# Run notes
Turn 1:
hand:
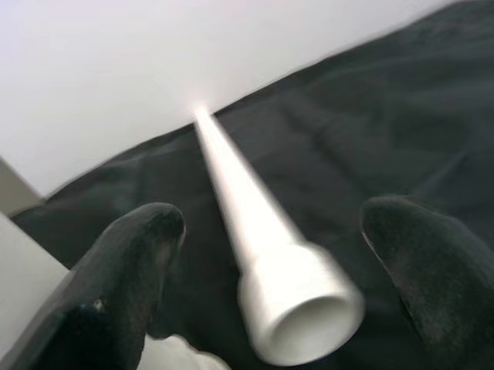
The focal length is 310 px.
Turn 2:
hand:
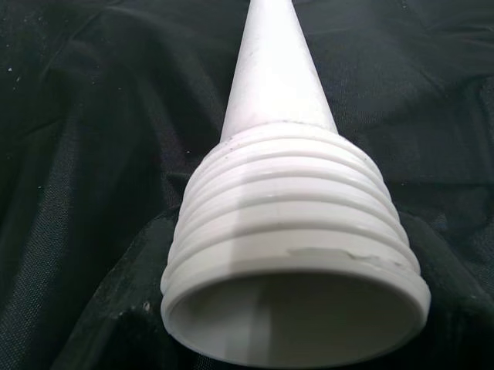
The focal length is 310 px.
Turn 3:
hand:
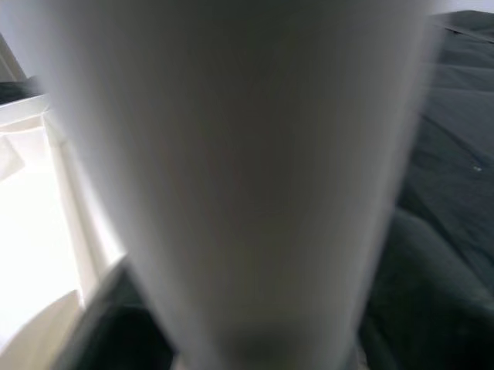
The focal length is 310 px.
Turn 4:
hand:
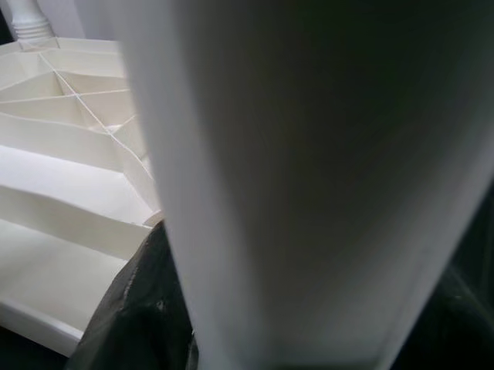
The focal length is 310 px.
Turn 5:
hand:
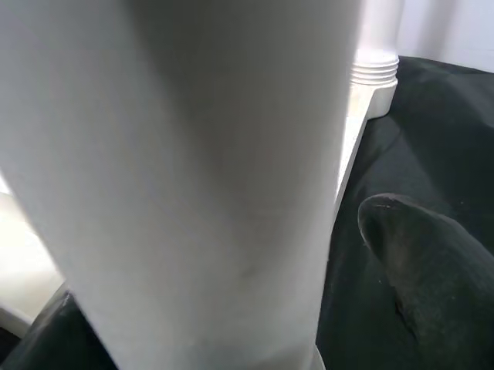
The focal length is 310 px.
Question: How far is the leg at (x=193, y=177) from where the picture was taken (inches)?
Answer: 2.7in

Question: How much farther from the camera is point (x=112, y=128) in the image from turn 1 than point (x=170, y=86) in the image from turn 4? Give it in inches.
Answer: 11.5in

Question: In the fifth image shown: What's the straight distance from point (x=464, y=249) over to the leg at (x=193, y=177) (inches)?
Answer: 2.3in

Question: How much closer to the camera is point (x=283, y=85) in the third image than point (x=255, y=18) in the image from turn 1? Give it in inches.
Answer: 11.3in

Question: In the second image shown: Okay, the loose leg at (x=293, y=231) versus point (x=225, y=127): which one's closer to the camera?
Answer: the loose leg at (x=293, y=231)

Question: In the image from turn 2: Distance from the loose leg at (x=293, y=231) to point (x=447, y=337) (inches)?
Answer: 1.4in

